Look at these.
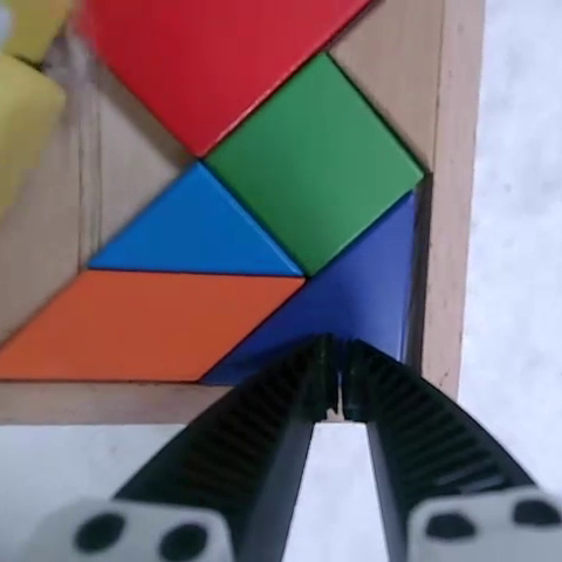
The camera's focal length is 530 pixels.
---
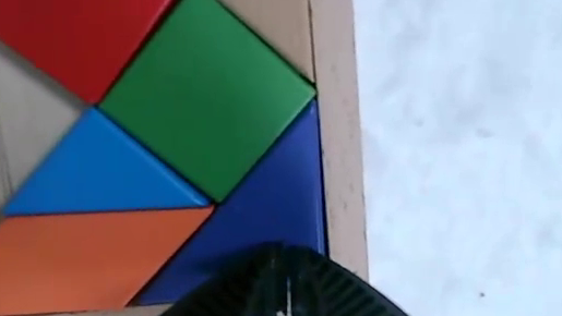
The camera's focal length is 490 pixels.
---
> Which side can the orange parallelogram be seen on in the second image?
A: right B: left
B
